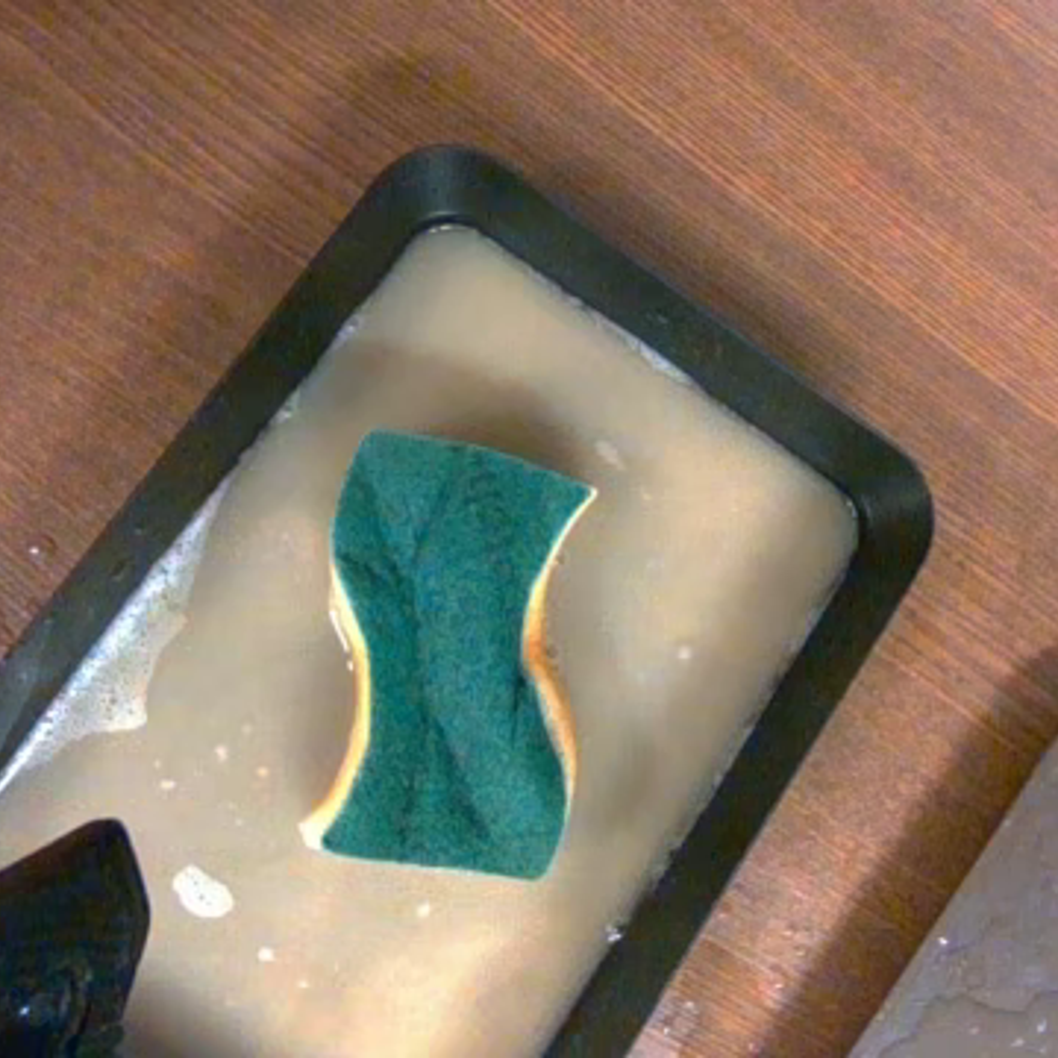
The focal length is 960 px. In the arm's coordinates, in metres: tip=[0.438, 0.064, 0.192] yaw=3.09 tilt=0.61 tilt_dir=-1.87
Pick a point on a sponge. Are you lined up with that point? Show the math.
Sponge: pixel (456, 515)
Spot straight below the gripper: (513, 738)
Offset right in the image ≈ -0.016 m
Offset up in the image ≈ 0.059 m
Image right, in the arm's axes = (cos(yaw), sin(yaw)) = (cos(3.09), sin(3.09)) = (-0.999, 0.052)
Image up, in the arm's axes = (-sin(yaw), cos(yaw)) = (-0.052, -0.999)
Move = offset right × image right + offset up × image up = -0.016 × (-0.999, 0.052) + 0.059 × (-0.052, -0.999) = (0.013, -0.060) m
New position = tip + move = (0.438, 0.064) + (0.013, -0.060) = (0.451, 0.004) m
Length of the move = √(0.013² + (-0.060)²) = 0.061 m
Lined up (within 0.02 m)? 0.061 ≥ 0.02, so no
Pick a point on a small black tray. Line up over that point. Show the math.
Small black tray: pixel (445, 186)
Spot straight below the gripper: (513, 738)
Offset right in the image ≈ -0.023 m
Offset up in the image ≈ 0.158 m
Image right, in the arm's axes = (cos(yaw), sin(yaw)) = (cos(3.09), sin(3.09)) = (-0.999, 0.052)
Image up, in the arm's axes = (-sin(yaw), cos(yaw)) = (-0.052, -0.999)
Move = offset right × image right + offset up × image up = -0.023 × (-0.999, 0.052) + 0.158 × (-0.052, -0.999) = (0.015, -0.159) m
New position = tip + move = (0.438, 0.064) + (0.015, -0.159) = (0.453, -0.095) m
Length of the move = √(0.015² + (-0.159)²) = 0.160 m
Lined up already (within 0.02 m)? 0.160 ≥ 0.02, so no
